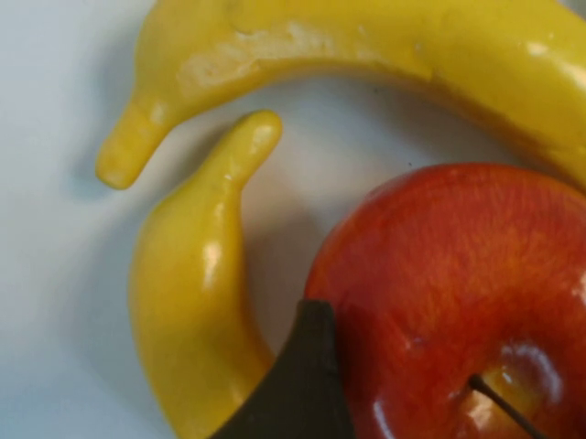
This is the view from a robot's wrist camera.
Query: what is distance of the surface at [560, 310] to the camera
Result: 0.105 m
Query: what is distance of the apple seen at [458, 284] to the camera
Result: 0.106 m
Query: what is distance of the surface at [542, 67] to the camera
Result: 0.135 m
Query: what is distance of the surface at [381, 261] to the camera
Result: 0.110 m
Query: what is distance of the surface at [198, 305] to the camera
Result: 0.155 m
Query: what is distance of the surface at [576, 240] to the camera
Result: 0.107 m
